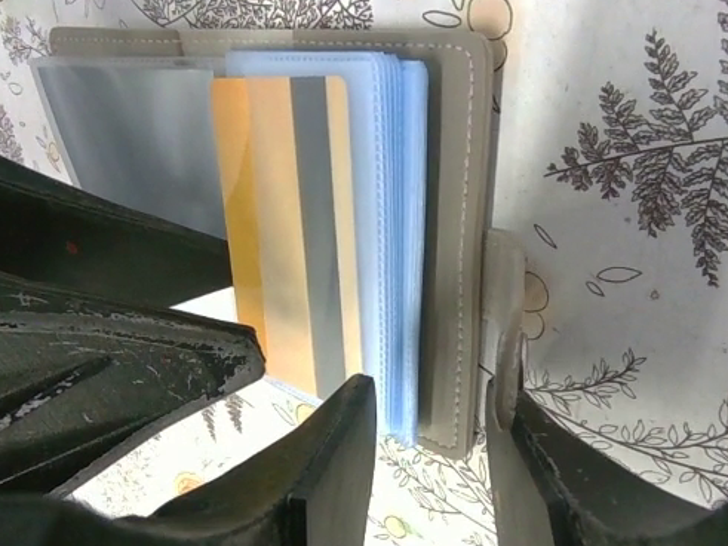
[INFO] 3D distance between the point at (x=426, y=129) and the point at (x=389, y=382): 6.2 centimetres
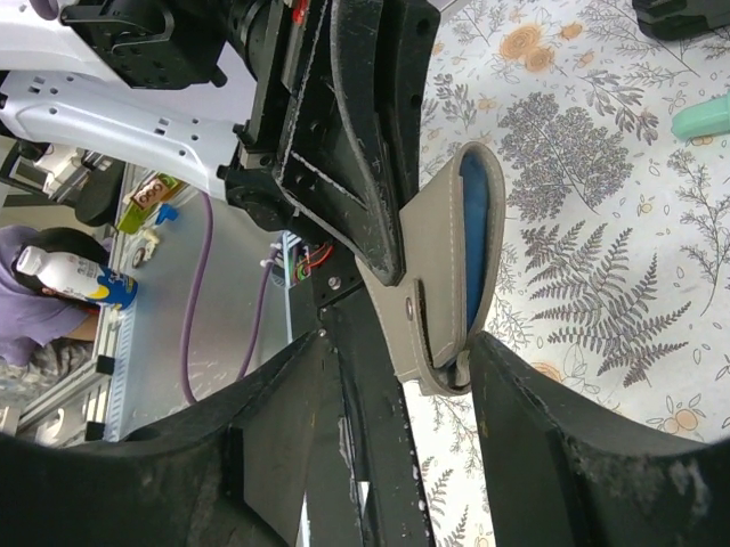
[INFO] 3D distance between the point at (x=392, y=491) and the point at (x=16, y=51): 42.5 centimetres
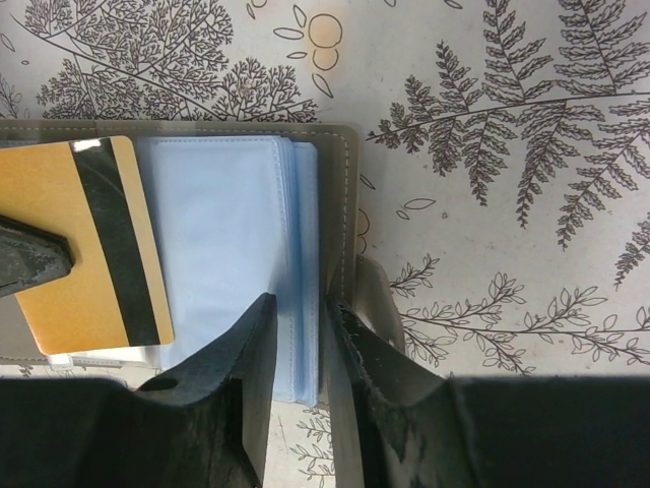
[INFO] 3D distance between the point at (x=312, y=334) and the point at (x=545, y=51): 11.1 centimetres
